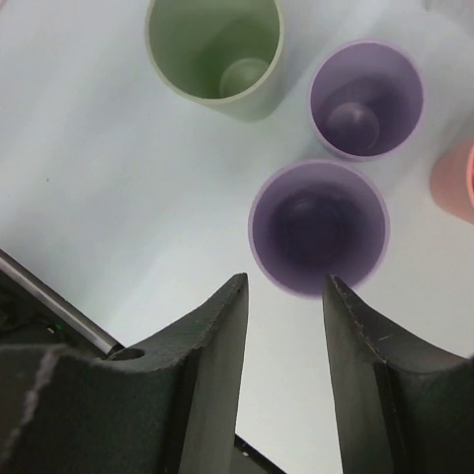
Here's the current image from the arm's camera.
If you swept your eyes down from the top edge of the picture, which of the pale green cup or the lavender plastic tumbler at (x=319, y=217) would you come to first?
Options: the pale green cup | the lavender plastic tumbler
the pale green cup
If a visual-servo error is the lavender plastic tumbler's pixel position minus the pale green cup's, does the x part of that error point right or left?
Options: right | left
right
Should the camera swing right or left to carry the lavender plastic tumbler away from the centre of the view?
Options: left | right
left
With pixel rows counted downward from the top edge, which has the larger row number, the lavender plastic tumbler or the pale green cup?
Options: the pale green cup | the lavender plastic tumbler
the lavender plastic tumbler
